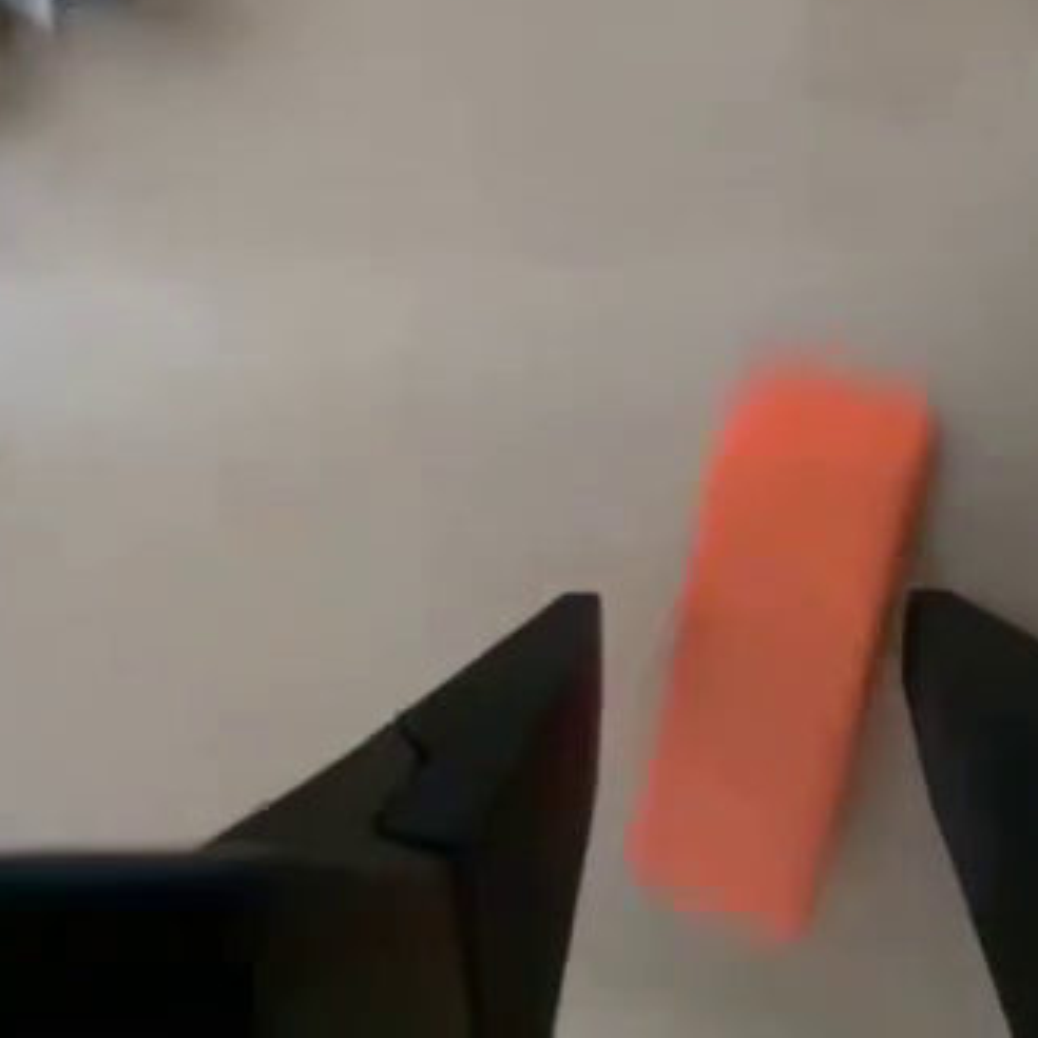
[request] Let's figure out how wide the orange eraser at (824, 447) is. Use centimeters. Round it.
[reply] 2cm.
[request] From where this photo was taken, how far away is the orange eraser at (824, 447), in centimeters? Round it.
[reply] 11cm.
